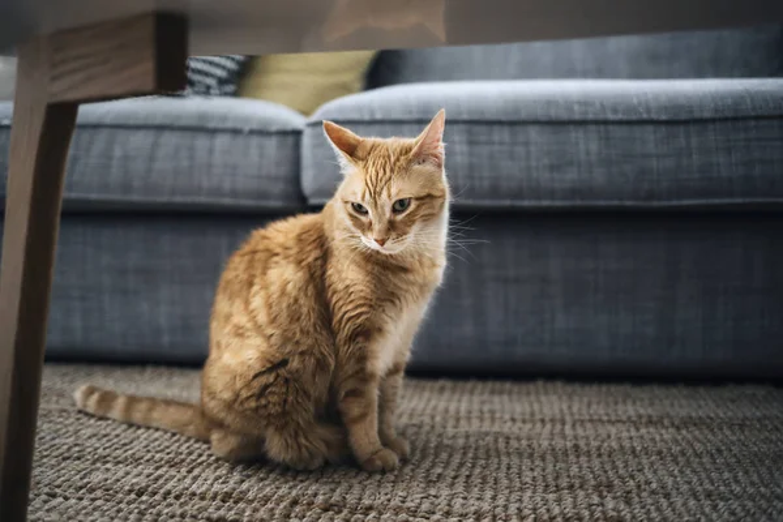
Give me the depth of the throw pillow at (306, 77). [m] Number only.
Answer:
3.04
What depth does the camera see the surface at (509, 308) at, in m? Number only.
Answer:
2.42
Where along the depth axis is the surface at (671, 223), counting from the camera, in m? Number only.
Answer:
2.36
How far away from the viewer does the surface at (268, 192) sit, in m? Number only.
Answer:
2.45
Please compute the straight-line distance between the surface at (671, 223) and the surface at (268, 192). [m] Number only.
Answer:
0.88
Find the depth of the surface at (760, 170). [m] Number only.
Answer:
2.27
